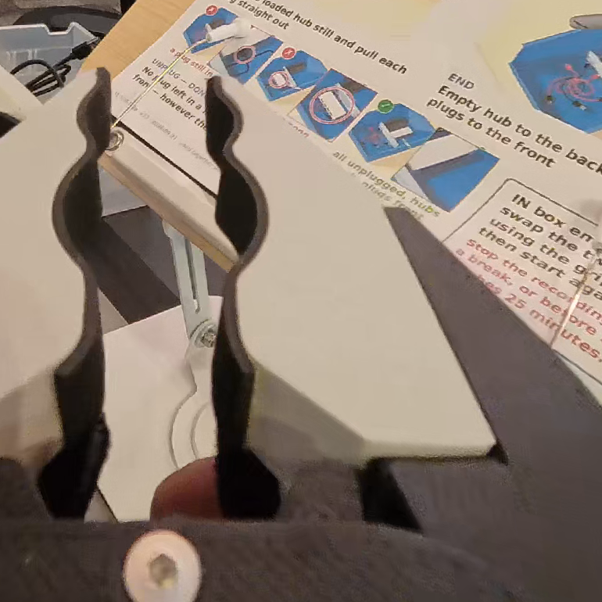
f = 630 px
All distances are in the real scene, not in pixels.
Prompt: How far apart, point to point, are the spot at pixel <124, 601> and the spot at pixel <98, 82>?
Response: 92 mm

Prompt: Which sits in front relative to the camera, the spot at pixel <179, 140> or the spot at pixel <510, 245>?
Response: The spot at pixel <510, 245>

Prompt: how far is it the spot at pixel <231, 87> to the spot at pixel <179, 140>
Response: 178 mm

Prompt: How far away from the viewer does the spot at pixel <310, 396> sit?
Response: 74 mm

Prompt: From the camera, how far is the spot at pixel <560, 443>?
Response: 76 mm

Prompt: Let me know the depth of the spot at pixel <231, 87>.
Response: 120 mm

